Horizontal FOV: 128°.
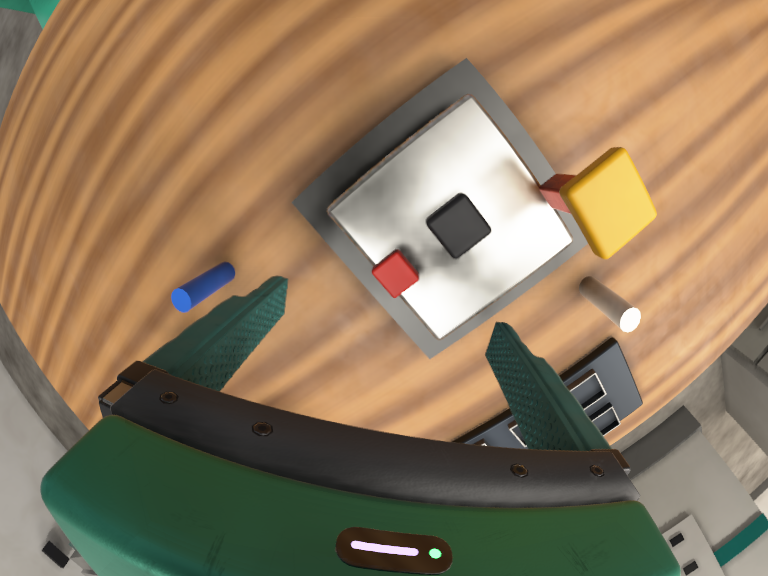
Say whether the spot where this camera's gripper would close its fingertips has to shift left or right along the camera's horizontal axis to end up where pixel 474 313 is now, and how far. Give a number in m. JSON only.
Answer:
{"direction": "right", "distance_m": 0.054}

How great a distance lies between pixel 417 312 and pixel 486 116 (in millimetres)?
126

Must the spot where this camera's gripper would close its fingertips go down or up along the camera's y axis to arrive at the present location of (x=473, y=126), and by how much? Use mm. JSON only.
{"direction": "up", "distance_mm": 109}

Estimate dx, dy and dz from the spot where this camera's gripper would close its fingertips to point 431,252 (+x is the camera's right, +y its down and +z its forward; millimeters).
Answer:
(25, -39, -6)

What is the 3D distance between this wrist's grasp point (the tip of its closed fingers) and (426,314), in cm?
2.5

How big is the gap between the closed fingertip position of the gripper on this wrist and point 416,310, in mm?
19

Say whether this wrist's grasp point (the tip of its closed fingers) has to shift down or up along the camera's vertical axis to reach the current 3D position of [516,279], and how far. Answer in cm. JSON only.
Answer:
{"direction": "up", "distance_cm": 2.4}

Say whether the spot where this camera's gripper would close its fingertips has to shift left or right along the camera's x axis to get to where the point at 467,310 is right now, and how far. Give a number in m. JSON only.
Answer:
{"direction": "right", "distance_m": 0.049}

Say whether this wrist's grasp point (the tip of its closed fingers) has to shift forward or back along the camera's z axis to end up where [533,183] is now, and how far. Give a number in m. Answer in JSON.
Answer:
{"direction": "back", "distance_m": 0.025}

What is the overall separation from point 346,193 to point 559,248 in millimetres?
134

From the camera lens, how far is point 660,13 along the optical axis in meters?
0.16

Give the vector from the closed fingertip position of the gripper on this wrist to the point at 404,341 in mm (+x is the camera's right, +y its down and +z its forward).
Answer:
(13, 26, 74)

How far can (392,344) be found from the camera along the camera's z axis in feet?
0.93

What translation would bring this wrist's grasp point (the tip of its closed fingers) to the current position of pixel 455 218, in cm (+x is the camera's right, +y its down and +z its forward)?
(3.5, -5.6, -2.7)

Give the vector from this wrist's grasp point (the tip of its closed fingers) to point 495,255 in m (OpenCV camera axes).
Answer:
(0.063, -0.038, -0.008)

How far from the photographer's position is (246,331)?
145 millimetres

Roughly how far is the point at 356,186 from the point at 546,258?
0.404ft

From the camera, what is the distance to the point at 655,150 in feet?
0.68

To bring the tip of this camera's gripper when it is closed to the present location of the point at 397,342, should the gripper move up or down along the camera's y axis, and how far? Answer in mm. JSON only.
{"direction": "down", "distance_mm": 27}

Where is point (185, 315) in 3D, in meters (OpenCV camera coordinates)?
(-0.190, 0.026, 0.293)
